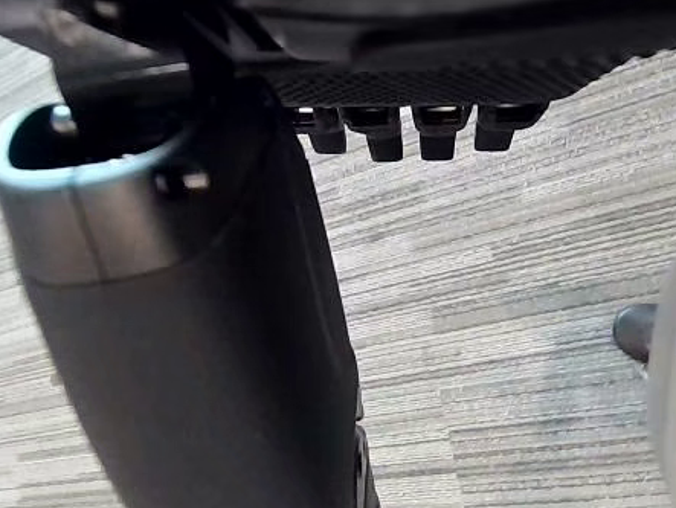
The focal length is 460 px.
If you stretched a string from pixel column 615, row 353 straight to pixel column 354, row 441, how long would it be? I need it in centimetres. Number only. 56.1
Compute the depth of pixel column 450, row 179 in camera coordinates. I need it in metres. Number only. 0.625
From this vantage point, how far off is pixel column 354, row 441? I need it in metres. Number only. 0.079
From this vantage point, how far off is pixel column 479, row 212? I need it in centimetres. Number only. 60.4
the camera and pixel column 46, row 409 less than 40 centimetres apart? Nope
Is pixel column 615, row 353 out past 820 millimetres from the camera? Nope
